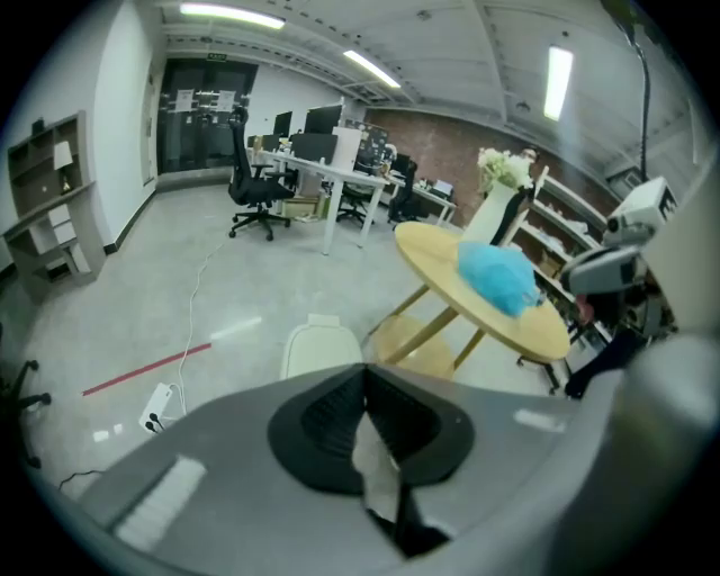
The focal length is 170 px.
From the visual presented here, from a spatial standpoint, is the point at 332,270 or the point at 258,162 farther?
the point at 258,162

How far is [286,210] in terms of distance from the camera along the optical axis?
1948mm

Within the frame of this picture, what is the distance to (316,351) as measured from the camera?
436 mm

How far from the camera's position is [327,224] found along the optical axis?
140.1 cm

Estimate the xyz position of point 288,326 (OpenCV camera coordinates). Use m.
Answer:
(-0.413, 0.266, 0.894)

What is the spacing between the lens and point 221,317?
77.9 centimetres

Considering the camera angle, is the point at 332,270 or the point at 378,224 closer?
the point at 332,270

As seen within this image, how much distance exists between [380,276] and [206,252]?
5.112 feet

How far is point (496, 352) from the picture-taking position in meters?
1.169

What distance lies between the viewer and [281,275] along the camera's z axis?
1.199 metres

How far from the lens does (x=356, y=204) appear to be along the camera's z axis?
2427 mm

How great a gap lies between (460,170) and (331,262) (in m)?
3.403

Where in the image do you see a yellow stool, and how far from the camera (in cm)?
(425, 358), 64.7 cm

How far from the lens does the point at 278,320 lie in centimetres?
90.4

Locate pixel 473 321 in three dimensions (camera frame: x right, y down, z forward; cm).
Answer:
(16.8, 6.2, 22.4)

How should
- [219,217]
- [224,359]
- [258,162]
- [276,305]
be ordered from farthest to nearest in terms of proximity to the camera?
[258,162] → [219,217] → [276,305] → [224,359]

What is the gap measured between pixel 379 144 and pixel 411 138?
3331 mm

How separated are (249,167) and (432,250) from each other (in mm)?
1585
